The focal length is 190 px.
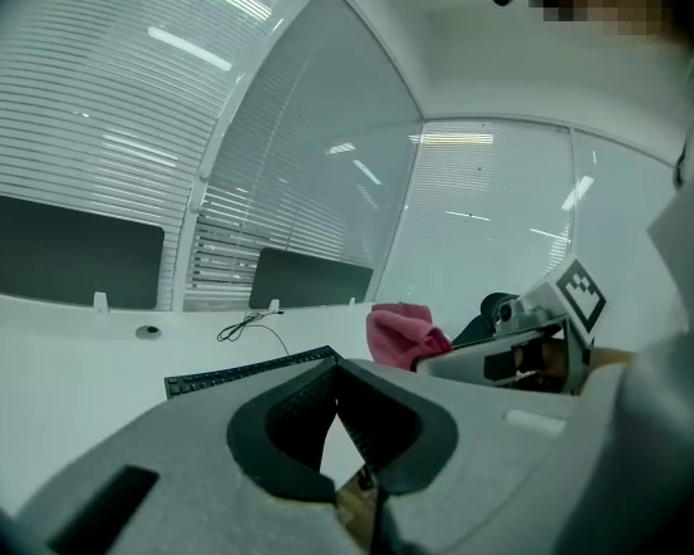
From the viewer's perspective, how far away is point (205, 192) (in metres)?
0.449

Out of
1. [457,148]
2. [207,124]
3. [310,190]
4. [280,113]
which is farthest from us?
[457,148]

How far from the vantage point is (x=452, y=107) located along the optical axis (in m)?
1.048

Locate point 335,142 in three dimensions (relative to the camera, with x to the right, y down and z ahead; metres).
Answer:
(-0.045, -0.614, 0.746)

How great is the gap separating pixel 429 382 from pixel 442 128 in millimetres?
1822

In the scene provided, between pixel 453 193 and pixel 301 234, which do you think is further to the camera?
pixel 453 193

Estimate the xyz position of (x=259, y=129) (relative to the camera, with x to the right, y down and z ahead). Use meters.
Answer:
(-0.292, -0.498, 0.497)

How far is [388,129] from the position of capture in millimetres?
992

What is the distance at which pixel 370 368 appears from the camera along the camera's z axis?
89 mm

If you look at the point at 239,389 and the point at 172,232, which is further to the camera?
the point at 172,232

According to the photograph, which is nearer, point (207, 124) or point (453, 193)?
point (207, 124)

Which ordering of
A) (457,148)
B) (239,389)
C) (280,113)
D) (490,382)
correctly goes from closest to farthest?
1. (239,389)
2. (490,382)
3. (280,113)
4. (457,148)

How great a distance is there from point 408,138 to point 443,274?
3.373 feet

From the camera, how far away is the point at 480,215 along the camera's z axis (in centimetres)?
107.0

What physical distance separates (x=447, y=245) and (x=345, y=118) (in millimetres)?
977

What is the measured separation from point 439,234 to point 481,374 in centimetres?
128.1

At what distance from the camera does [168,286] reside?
17.28 inches

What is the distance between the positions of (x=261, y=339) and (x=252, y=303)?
181 mm

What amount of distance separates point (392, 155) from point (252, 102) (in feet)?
3.034

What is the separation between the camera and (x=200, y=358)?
35.0cm

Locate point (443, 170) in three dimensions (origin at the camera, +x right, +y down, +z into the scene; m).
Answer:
(0.722, -0.782, 1.203)

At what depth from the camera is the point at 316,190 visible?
2.498 feet

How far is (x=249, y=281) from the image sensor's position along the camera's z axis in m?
0.648
